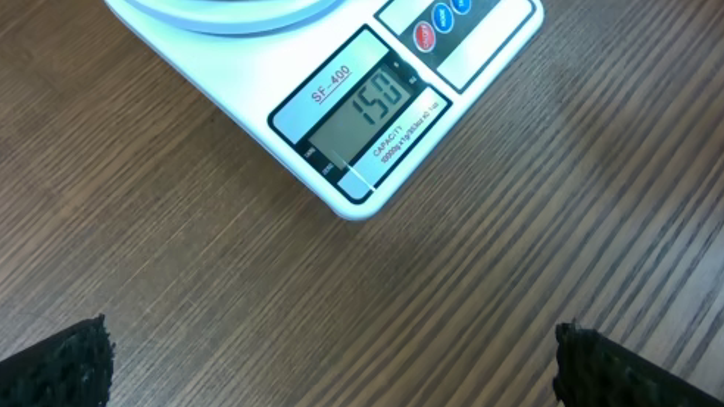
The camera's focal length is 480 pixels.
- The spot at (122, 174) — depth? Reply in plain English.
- The distance from the camera to the spot at (122, 174) is 21.3 cm.
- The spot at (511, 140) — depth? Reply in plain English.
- The distance from the camera to the spot at (511, 140) is 23.7 cm.
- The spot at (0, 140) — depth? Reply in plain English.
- The distance from the camera to the spot at (0, 140) is 21.1 cm.
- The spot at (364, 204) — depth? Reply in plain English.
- The distance from the camera to the spot at (364, 204) is 20.4 cm.
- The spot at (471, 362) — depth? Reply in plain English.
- The distance from the camera to the spot at (471, 362) is 21.0 cm.
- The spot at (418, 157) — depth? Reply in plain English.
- The distance from the camera to the spot at (418, 157) is 21.3 cm.
